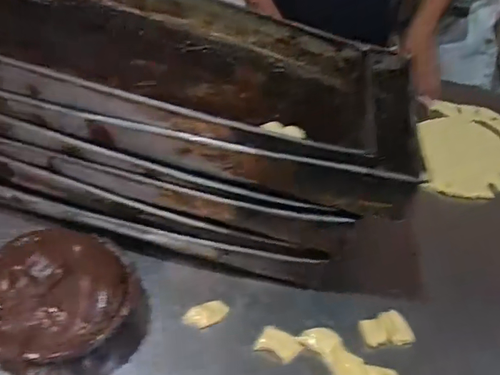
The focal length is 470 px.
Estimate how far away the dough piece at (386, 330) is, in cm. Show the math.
Endpoints: (358, 329), (412, 330)
True size ≈ 7.0 cm
Size in the image = √((412 − 358)² + (330 − 329)²) = 54 px
Distance = focal length × true size / size in the image = 470 × 7.0 / 54 = 60.9 cm
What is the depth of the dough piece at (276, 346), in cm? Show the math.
Endpoints: (259, 335), (298, 354)
True size ≈ 5.4 cm
Size in the image = √((298 − 259)² + (354 − 335)²) = 43 px
Distance = focal length × true size / size in the image = 470 × 5.4 / 43 = 59.0 cm
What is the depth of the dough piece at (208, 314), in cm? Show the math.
Endpoints: (182, 322), (229, 307)
True size ≈ 6.3 cm
Size in the image = √((229 − 182)² + (322 − 307)²) = 49 px
Distance = focal length × true size / size in the image = 470 × 6.3 / 49 = 60.4 cm
